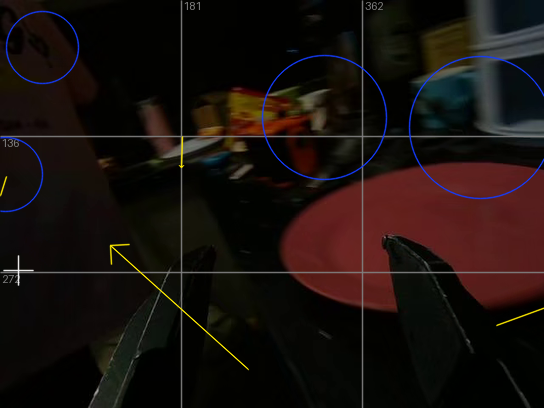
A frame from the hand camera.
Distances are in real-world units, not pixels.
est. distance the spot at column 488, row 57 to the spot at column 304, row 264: 33.6 centimeters
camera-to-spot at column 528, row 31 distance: 35.0 centimeters
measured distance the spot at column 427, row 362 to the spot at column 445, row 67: 63.7 centimeters
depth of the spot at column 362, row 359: 18.1 centimeters
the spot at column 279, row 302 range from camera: 24.9 centimeters
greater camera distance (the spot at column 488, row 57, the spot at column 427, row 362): The spot at column 488, row 57
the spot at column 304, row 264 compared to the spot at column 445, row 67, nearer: The spot at column 304, row 264
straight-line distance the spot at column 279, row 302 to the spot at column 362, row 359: 8.1 centimeters
